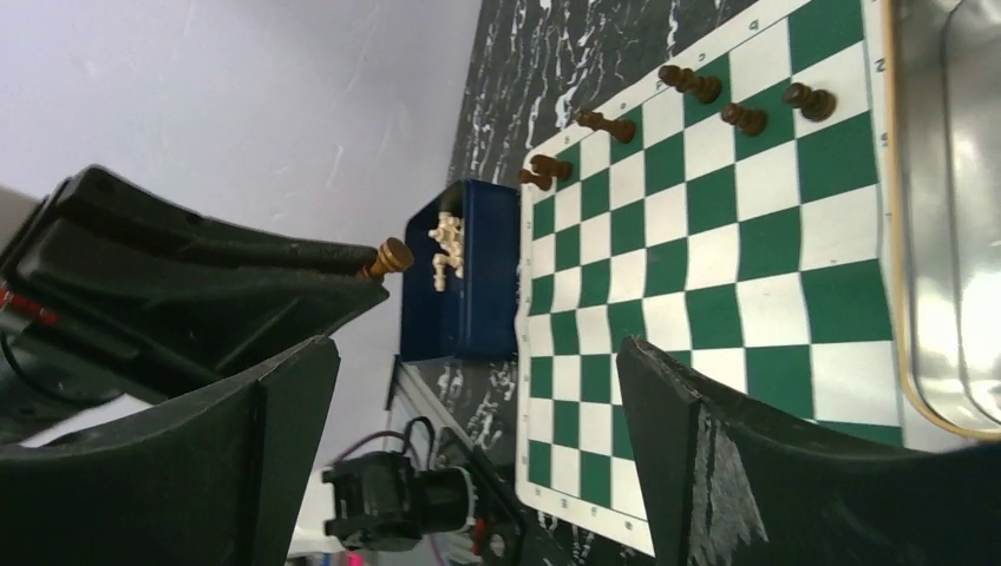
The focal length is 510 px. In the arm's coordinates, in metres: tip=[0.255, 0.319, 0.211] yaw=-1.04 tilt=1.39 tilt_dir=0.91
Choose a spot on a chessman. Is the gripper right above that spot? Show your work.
Chessman: at (446, 235)
Where the gripper would land: (851, 376)
Error right in the picture ≈ -0.379 m
Error up in the picture ≈ 0.197 m
Picture right, in the arm's axes = (cos(yaw), sin(yaw)) = (cos(-1.04), sin(-1.04)) = (0.506, -0.862)
Picture up, in the arm's axes = (-sin(yaw), cos(yaw)) = (0.862, 0.506)
Move = error right * picture right + error up * picture up = -0.379 * (0.506, -0.862) + 0.197 * (0.862, 0.506) = (-0.022, 0.426) m
Goal = tip + move = (0.255, 0.319) + (-0.022, 0.426) = (0.233, 0.745) m
Length of the move = sqrt((-0.022)^2 + 0.426^2) = 0.427 m
Lined up (within 0.02 m)? 0.427 >= 0.02, so no
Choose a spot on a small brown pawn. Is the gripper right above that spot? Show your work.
Small brown pawn: at (748, 118)
Where the gripper would land: (851, 376)
Error right in the picture ≈ -0.019 m
Error up in the picture ≈ 0.145 m
Picture right, in the arm's axes = (cos(yaw), sin(yaw)) = (cos(-1.04), sin(-1.04)) = (0.506, -0.862)
Picture up, in the arm's axes = (-sin(yaw), cos(yaw)) = (0.862, 0.506)
Move = error right * picture right + error up * picture up = -0.019 * (0.506, -0.862) + 0.145 * (0.862, 0.506) = (0.115, 0.090) m
Goal = tip + move = (0.255, 0.319) + (0.115, 0.090) = (0.370, 0.409) m
Length of the move = sqrt(0.115^2 + 0.090^2) = 0.146 m
Lined up (within 0.02 m)? 0.146 >= 0.02, so no
